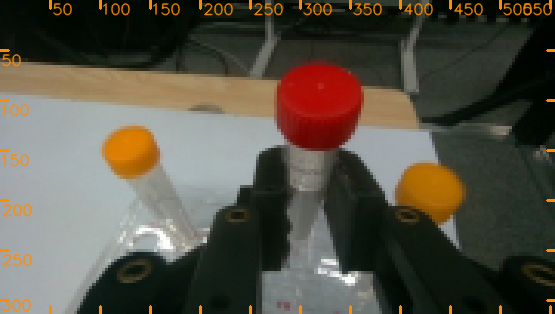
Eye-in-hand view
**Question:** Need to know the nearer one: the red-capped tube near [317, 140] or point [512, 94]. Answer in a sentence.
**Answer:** In the depth comparison of the red-capped tube near [317, 140] and point [512, 94], the closer one is the red-capped tube near [317, 140].

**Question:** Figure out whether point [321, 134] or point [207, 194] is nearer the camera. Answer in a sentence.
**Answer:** Comparing point [207, 194] with point [321, 134], the nearer to the camera is point [321, 134].

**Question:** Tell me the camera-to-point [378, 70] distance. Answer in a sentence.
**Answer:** Point [378, 70] appears at a camera distance of 145.5 cm.

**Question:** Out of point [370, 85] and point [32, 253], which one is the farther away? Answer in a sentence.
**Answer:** Measured from the camera, the farther of point [370, 85] and point [32, 253] is point [370, 85].

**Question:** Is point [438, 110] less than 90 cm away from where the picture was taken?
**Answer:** no

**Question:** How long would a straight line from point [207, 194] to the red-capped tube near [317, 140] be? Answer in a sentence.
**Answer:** The vector from point [207, 194] to the red-capped tube near [317, 140] has a length of 19.1 cm.

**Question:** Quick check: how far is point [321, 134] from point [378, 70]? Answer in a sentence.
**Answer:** The estimated distance from point [378, 70] to point [321, 134] is 154.8 cm.

